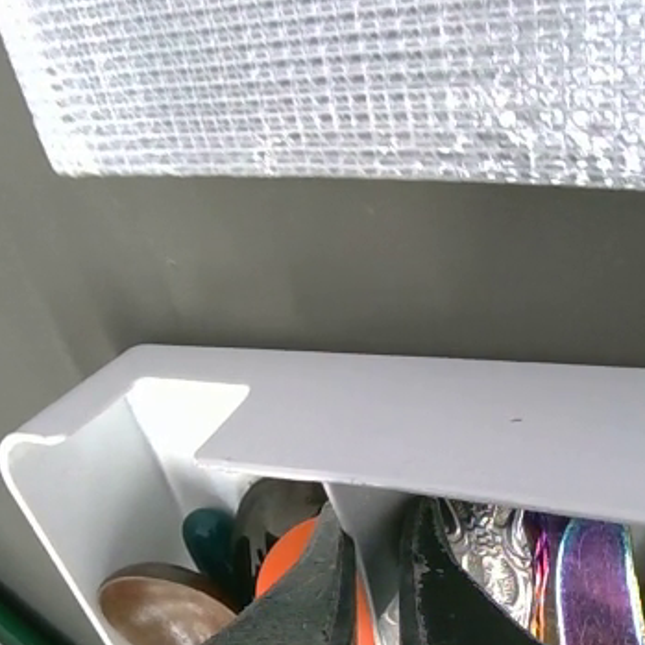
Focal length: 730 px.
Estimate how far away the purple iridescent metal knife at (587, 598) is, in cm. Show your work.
True size ≈ 1.4 cm
Opposite edges: (557, 601), (638, 594)
Size in pixels = √((638 − 557)² + (601 − 594)²) = 81 px
Depth = focal length × true size / size in pixels = 730 × 1.4 / 81 = 12.6 cm
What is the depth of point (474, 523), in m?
0.137
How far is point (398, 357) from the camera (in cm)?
13.6
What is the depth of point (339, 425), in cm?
12.3
